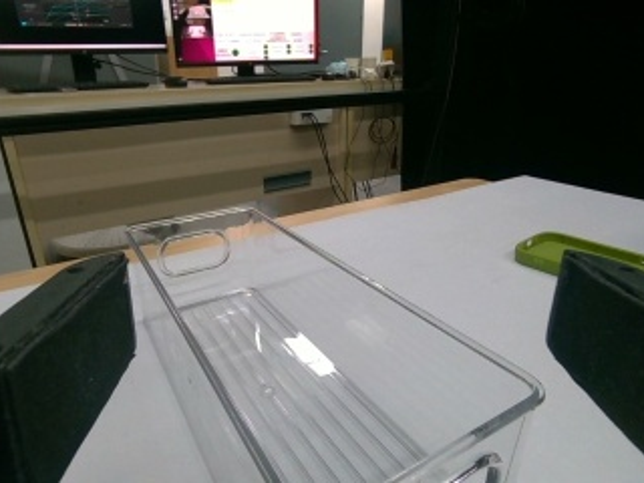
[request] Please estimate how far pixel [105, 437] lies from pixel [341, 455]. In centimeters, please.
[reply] roughly 12.3 cm
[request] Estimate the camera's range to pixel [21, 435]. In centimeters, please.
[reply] Roughly 5.5 cm from the viewpoint.
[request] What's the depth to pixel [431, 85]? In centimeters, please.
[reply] The camera is 147.3 cm from pixel [431, 85].
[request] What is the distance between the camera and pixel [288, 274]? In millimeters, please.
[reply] Maybe 306 mm.
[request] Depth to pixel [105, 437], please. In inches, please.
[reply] 8.7 in from the camera.
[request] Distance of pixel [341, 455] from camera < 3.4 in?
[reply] no
